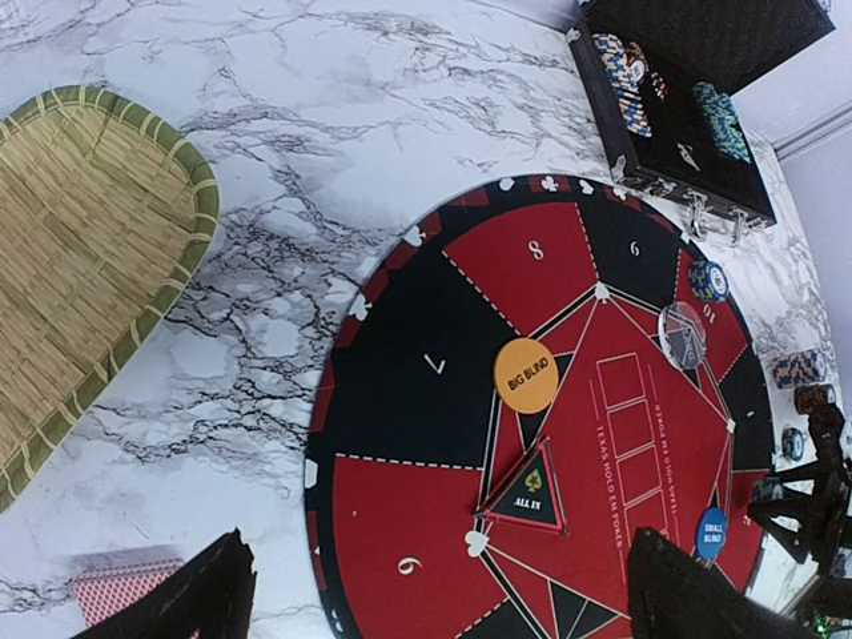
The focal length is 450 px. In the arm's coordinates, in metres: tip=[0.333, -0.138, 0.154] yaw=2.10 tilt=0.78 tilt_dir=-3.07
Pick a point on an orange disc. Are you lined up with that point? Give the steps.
Orange disc: pixel (525, 366)
Going straight down, the gripper lands at: (330, 494)
Offset right in the image ≈ 0.122 m
Offset up in the image ≈ 0.074 m
Image right, in the arm's axes = (cos(yaw), sin(yaw)) = (cos(2.10), sin(2.10)) = (-0.505, 0.863)
Image up, in the arm's axes = (-sin(yaw), cos(yaw)) = (-0.863, -0.505)
Move = offset right × image right + offset up × image up = 0.122 × (-0.505, 0.863) + 0.074 × (-0.863, -0.505) = (-0.125, 0.068) m
Goal = tip + move = (0.333, -0.138) + (-0.125, 0.068) = (0.208, -0.070) m
Distance to move = √((-0.125)² + 0.068²) = 0.142 m
Lined up (within 0.02 m)? 0.142 ≥ 0.02, so no
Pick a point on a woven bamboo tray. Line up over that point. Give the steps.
Woven bamboo tray: pixel (111, 199)
Going straight down, the gripper lands at: (330, 494)
Offset right in the image ≈ -0.138 m
Offset up in the image ≈ 0.152 m
Image right, in the arm's axes = (cos(yaw), sin(yaw)) = (cos(2.10), sin(2.10)) = (-0.505, 0.863)
Image up, in the arm's axes = (-sin(yaw), cos(yaw)) = (-0.863, -0.505)
Move = offset right × image right + offset up × image up = -0.138 × (-0.505, 0.863) + 0.152 × (-0.863, -0.505) = (-0.061, -0.196) m
Goal = tip + move = (0.333, -0.138) + (-0.061, -0.196) = (0.272, -0.334) m
Distance to move = √((-0.061)² + (-0.196)²) = 0.205 m
Lined up before moving (within 0.02 m)? 0.205 ≥ 0.02, so no
